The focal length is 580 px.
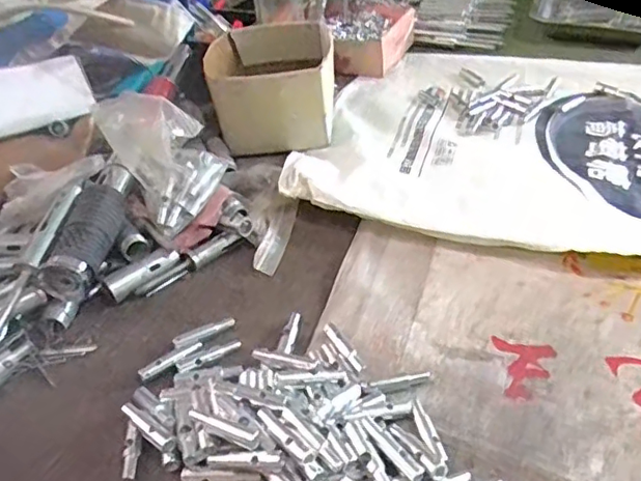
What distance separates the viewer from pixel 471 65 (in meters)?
0.836

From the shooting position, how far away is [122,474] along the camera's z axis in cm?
37.9

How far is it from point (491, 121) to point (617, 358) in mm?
358

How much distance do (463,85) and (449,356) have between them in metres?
0.472

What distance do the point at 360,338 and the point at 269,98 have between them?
32.5 cm

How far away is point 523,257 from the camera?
0.519 m

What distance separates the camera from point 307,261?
0.550 metres

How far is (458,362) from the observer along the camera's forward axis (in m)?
0.441

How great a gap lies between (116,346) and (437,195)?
33.5 cm

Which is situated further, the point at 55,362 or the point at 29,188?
the point at 29,188

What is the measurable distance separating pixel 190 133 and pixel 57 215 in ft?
0.518

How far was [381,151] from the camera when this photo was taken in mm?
666

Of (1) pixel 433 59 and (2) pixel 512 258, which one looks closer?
(2) pixel 512 258

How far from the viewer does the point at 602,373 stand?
0.425 meters

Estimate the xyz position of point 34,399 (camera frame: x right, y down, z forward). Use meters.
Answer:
(-0.213, 0.119, 0.434)

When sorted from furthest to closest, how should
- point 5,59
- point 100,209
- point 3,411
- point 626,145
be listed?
point 626,145, point 5,59, point 100,209, point 3,411

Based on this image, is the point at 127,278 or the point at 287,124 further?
the point at 287,124

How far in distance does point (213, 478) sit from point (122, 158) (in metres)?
0.333

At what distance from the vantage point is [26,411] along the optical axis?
0.428m

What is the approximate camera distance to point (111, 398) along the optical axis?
429mm

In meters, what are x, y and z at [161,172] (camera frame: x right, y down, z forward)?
(-0.154, -0.066, 0.561)

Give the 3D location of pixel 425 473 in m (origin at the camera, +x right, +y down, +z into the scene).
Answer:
(0.064, 0.142, 0.356)

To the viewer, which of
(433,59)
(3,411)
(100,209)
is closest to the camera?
(3,411)
